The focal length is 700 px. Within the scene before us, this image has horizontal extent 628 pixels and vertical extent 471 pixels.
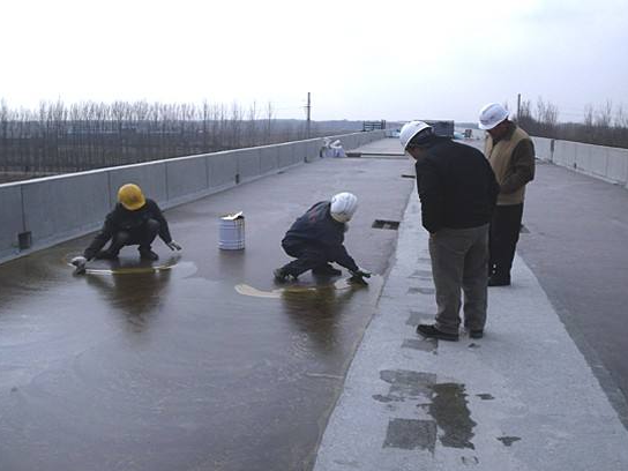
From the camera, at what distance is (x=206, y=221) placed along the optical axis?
12397 mm

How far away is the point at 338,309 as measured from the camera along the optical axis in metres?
6.63

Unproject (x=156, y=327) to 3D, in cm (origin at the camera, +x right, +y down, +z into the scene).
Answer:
(-137, 80, 605)

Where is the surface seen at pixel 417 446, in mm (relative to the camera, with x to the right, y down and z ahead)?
(569, 1161, 3841)

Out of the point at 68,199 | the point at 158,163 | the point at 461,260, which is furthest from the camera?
the point at 158,163

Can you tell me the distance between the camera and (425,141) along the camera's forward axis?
5.56 meters

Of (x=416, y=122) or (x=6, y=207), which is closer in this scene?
(x=416, y=122)

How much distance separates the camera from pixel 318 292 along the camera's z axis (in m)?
7.25

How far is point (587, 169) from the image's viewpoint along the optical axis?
24094mm

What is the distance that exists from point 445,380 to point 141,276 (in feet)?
14.1

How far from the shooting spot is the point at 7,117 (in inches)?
2492

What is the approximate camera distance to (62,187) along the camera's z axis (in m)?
10.2

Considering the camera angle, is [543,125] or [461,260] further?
[543,125]

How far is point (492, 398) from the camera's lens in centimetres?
451

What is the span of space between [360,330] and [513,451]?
2.31m

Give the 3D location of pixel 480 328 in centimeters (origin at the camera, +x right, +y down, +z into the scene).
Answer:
(137, 76, 572)

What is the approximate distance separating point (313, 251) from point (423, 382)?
10.3 ft

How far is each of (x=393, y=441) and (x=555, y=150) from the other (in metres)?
28.9

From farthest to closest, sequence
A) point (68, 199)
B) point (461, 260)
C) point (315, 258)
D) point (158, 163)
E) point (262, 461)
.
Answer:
point (158, 163)
point (68, 199)
point (315, 258)
point (461, 260)
point (262, 461)

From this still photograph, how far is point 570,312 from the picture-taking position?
664cm

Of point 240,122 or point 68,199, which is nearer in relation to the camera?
point 68,199

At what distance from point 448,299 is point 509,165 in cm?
231

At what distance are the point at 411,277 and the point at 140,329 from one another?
332 centimetres
